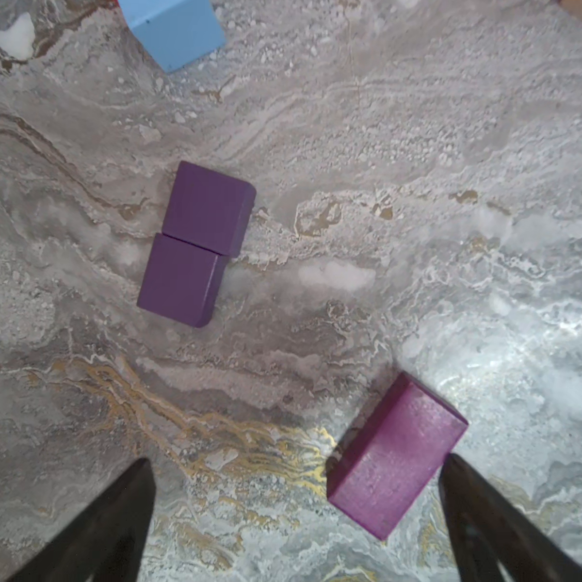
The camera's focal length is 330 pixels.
Operator: Slicing the image top to bottom at a point between the light-blue wooden cube seen at (x=177, y=29) and the purple brick seen at (x=406, y=439), would the light-blue wooden cube seen at (x=177, y=29) be in the left or right half?
Robot: left
Operator: Which side should I shove the purple brick seen at (x=406, y=439) from, left or right, so it slides out of the frame across the more distant side edge?
Robot: right
Operator: Is it false that the light-blue wooden cube seen at (x=177, y=29) sits left of the photo's centre?
Robot: no
